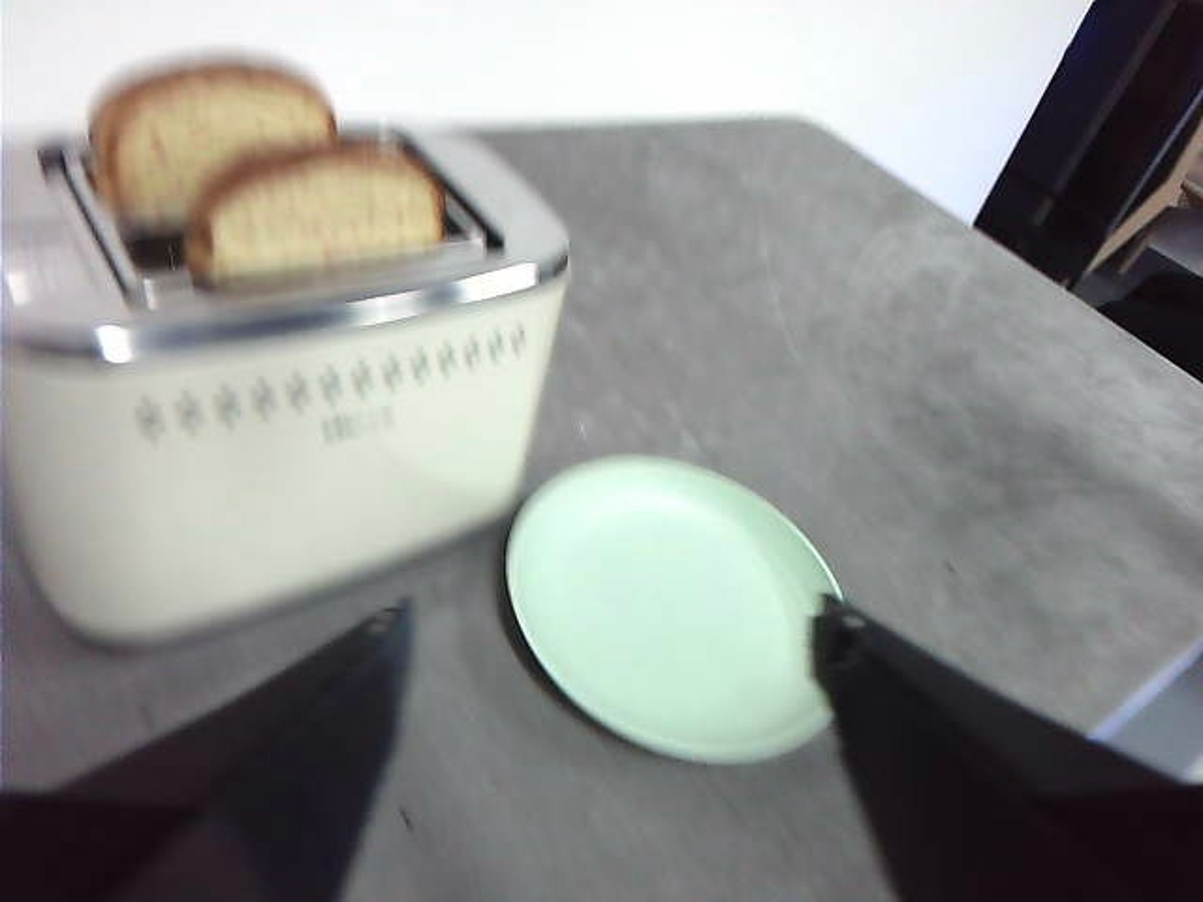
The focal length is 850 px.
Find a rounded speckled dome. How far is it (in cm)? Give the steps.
Location: (209, 123)
Endpoints: (97, 187), (291, 70)
Size in the image = √((291 − 97)² + (187 − 70)²) = 227 px
True size ≈ 9.5 cm
Depth = focal length × true size ÷ size in the image = 850 × 9.5 ÷ 227 = 35.6 cm
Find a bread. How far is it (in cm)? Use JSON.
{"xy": [322, 209], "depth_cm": 33.6}
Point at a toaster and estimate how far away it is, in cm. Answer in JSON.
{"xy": [284, 433], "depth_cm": 35.8}
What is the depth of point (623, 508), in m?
0.540
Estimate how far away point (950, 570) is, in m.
0.581
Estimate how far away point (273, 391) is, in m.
0.341
